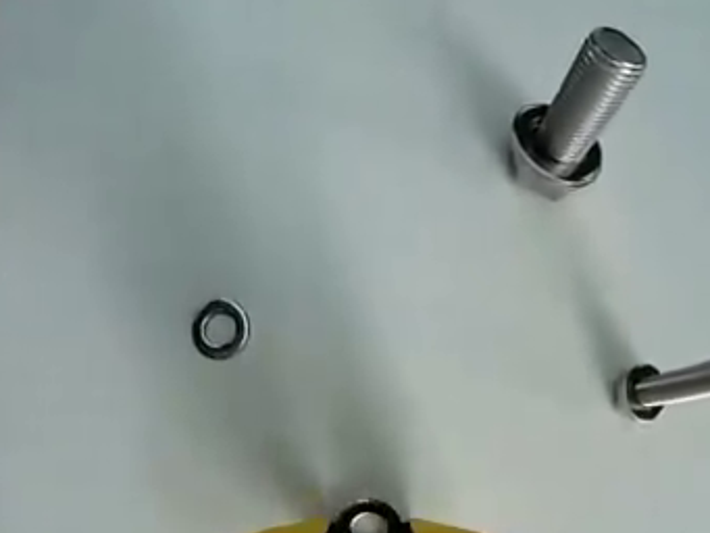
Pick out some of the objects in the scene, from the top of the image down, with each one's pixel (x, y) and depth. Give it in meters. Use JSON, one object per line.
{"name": "small silver bolt", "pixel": [609, 63], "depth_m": 0.087}
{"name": "large silver bolt", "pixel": [556, 153], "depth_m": 0.129}

